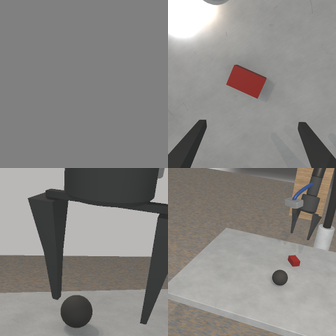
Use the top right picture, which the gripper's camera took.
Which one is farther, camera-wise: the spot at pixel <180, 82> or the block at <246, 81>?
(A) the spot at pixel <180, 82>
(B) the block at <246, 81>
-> (A)
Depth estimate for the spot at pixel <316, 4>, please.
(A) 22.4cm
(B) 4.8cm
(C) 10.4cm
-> (A)
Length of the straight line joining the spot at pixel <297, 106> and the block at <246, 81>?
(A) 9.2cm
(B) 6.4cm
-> (A)
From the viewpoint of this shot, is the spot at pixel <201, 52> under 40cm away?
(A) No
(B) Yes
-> (B)
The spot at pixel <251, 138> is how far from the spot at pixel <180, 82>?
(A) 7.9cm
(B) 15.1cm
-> (B)
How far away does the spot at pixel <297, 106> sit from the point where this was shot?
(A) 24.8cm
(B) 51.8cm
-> (A)
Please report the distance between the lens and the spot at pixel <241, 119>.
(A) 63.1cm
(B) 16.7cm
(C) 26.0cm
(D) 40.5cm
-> (C)
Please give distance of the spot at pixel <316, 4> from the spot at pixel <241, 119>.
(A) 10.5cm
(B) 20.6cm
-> (B)
